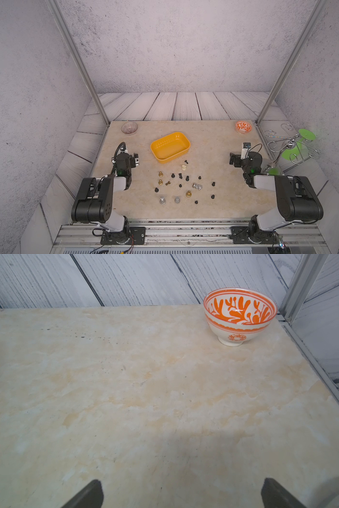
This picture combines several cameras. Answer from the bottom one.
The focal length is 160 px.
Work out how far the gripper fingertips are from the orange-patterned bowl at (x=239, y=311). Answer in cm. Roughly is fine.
approx. 29 cm

